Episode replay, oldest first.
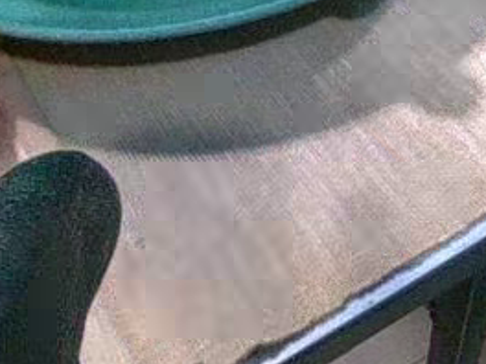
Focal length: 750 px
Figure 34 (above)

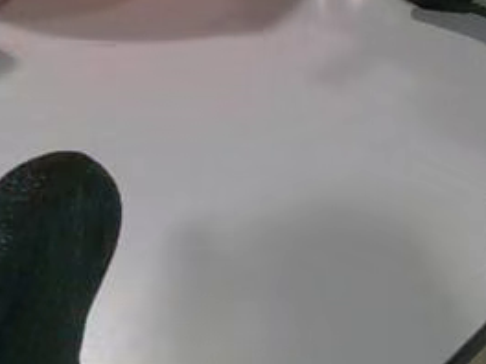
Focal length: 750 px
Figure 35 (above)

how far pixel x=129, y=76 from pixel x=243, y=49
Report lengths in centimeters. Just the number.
4.9
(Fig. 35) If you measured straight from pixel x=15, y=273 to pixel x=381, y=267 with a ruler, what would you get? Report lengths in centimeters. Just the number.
17.7
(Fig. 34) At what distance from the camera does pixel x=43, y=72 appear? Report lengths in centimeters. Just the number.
22.1
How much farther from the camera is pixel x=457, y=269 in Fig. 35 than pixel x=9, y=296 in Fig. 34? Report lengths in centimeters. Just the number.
16.5
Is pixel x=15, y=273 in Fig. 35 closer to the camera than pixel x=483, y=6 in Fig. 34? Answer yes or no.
yes
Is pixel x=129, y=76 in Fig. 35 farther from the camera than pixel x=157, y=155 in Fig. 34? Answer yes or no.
yes
